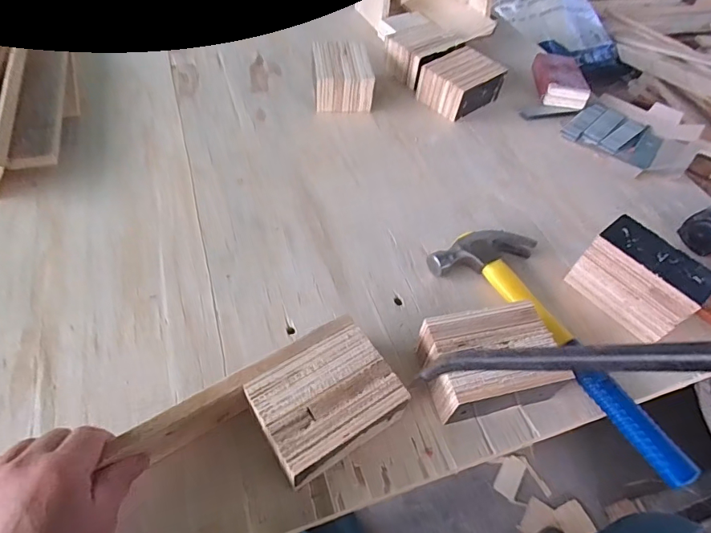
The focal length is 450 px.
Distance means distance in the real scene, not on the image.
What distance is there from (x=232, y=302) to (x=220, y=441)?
0.159 m

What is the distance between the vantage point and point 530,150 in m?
0.735

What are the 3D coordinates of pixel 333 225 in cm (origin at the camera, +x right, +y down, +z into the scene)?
(-2.9, -5.4, 60.2)

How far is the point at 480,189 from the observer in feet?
2.226

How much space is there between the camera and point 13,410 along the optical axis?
1.408ft

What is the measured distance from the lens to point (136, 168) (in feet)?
2.126

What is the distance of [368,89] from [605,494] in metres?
0.996

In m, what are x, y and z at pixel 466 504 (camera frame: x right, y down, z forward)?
(0.245, 0.525, 1.003)

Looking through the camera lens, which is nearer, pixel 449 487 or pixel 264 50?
pixel 264 50

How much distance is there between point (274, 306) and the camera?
52.2 cm

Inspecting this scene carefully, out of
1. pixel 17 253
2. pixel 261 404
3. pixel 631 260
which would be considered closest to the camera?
pixel 261 404

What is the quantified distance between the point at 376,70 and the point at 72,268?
612 mm

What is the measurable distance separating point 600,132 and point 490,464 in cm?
74.7

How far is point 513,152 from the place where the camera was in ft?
2.399

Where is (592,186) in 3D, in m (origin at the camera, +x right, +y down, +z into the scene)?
(0.363, -0.122, 0.696)

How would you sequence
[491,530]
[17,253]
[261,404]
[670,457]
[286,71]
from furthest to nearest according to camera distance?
[491,530] → [286,71] → [17,253] → [670,457] → [261,404]

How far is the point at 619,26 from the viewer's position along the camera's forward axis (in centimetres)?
156.0

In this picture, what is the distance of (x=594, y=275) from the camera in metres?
0.538

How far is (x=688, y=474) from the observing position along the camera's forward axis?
0.423 m

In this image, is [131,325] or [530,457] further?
[530,457]

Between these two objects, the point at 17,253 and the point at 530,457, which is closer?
the point at 17,253

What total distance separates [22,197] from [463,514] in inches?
39.44

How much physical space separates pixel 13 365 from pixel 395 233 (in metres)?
0.446
